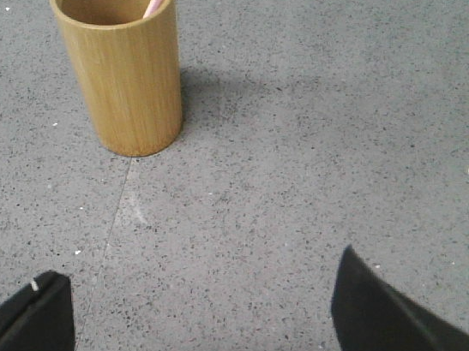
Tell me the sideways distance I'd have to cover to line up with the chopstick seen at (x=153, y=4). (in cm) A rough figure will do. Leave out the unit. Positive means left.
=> +3
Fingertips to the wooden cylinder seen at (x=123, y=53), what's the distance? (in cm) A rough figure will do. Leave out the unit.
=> 20
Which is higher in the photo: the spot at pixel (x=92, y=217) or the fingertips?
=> the spot at pixel (x=92, y=217)
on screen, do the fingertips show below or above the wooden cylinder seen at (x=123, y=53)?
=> below
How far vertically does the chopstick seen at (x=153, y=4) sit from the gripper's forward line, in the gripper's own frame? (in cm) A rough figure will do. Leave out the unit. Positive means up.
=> +8
